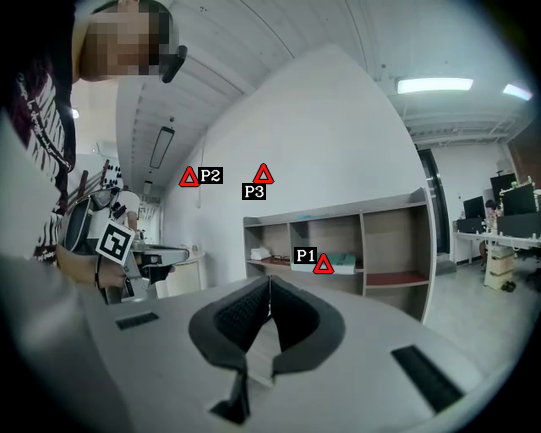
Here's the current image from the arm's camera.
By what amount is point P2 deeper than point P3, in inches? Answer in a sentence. The camera's distance to point P2 is greater than its distance to point P3 by 38.5 inches.
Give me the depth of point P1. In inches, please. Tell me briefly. Measured from the camera, point P1 is 17.1 inches away.
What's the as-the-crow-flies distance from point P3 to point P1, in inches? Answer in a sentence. The straight-line distance between point P3 and point P1 is 26.7 inches.
